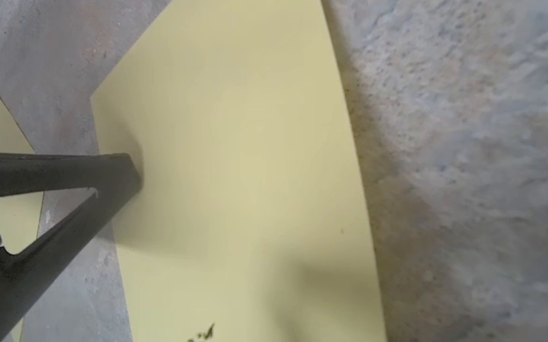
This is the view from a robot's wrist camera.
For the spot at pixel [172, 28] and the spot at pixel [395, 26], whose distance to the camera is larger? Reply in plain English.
The spot at pixel [172, 28] lies farther out.
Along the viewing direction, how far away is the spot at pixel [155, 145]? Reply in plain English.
It's roughly 167 millimetres from the lens.
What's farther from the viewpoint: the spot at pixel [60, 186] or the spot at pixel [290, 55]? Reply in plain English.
The spot at pixel [60, 186] is the more distant one.
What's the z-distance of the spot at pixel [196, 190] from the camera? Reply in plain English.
148 millimetres, roughly.
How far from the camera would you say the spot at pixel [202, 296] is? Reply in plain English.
It's 148 millimetres away.
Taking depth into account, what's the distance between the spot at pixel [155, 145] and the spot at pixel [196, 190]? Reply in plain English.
About 34 millimetres apart.
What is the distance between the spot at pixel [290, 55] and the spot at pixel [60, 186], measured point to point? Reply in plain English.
It comes to 103 millimetres.
